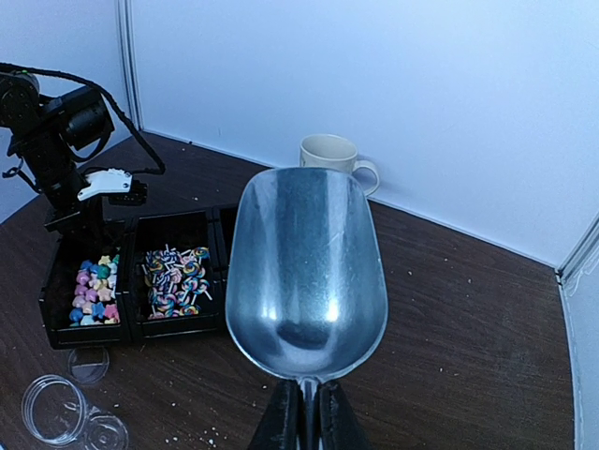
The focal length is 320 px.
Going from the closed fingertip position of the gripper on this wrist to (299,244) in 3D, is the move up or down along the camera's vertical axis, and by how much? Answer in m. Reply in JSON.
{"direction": "up", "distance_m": 0.045}

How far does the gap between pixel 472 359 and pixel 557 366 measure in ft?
0.565

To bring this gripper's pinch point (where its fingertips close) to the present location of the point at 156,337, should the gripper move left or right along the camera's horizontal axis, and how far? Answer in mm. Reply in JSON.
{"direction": "left", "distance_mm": 177}

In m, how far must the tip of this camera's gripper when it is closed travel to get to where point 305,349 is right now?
0.021

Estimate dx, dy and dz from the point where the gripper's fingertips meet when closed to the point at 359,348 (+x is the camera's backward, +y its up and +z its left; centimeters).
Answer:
(-1.2, 1.1, -1.8)

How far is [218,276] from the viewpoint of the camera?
0.362 meters

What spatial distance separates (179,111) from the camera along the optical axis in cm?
74.7

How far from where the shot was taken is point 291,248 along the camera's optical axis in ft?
0.452

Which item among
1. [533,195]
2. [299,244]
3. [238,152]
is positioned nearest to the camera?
[299,244]

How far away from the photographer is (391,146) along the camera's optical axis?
583 mm

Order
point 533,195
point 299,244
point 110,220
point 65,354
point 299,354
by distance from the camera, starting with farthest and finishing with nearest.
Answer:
point 533,195
point 110,220
point 65,354
point 299,244
point 299,354

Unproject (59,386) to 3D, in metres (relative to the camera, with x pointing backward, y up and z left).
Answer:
(-0.279, -0.206, 0.308)

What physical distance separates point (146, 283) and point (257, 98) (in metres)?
0.446

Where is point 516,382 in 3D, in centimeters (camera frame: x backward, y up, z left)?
(-34.2, -22.7, -30.1)

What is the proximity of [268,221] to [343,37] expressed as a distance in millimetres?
494

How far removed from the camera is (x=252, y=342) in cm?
10.4

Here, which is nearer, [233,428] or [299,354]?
[299,354]

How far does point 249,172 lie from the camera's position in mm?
681

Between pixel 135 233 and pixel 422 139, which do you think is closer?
pixel 135 233

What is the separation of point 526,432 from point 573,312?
0.337m

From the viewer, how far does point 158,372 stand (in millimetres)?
328

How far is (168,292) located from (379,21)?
1.759ft

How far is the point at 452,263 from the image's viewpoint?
51.8cm

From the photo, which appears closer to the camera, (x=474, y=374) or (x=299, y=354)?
(x=299, y=354)

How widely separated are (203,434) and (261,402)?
0.252 ft

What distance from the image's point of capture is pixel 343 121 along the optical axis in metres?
0.595

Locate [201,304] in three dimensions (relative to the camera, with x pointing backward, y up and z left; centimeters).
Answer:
(-38.3, -10.3, 13.1)
